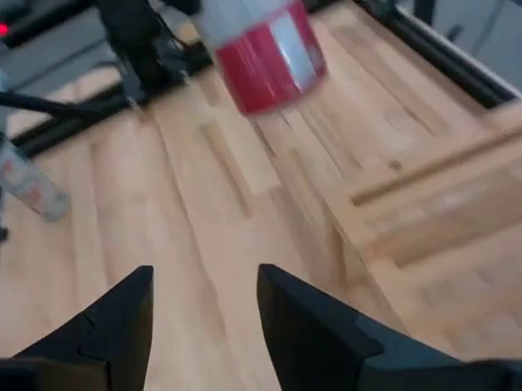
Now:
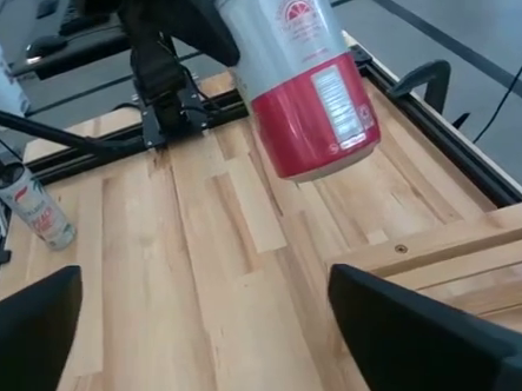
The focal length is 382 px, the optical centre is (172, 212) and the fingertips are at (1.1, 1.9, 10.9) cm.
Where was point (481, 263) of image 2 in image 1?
[475, 168]
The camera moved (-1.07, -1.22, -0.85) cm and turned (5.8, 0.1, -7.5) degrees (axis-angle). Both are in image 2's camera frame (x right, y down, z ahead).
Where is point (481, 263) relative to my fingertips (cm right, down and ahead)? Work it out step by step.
In image 1: (475, 168)
Lens distortion: small
With the camera's turn undone = (475, 168) rotated by (-5.8, -0.1, 7.5) degrees = (474, 246)
Shift in y = 246 - 263 = -17 px
Pixels from centre = 246 - 212 = 34 px
Depth = (focal length * move down - pixels from centre * move ahead) / shift = (382 * (-1.22) - 34 * (-0.85)) / (-17) = (-466.04 - (-28.9)) / (-17) = -437.14 / (-17) = 25.7 cm
Right of the camera: about 21.1 cm
Down from the camera: about 3.5 cm
From the fingertips = (right, down, depth) - fingertips = (21.1, 3.5, 25.7) - (1.1, 1.9, 10.9) = (20.0, 1.6, 14.8) cm
Between the fingers? no
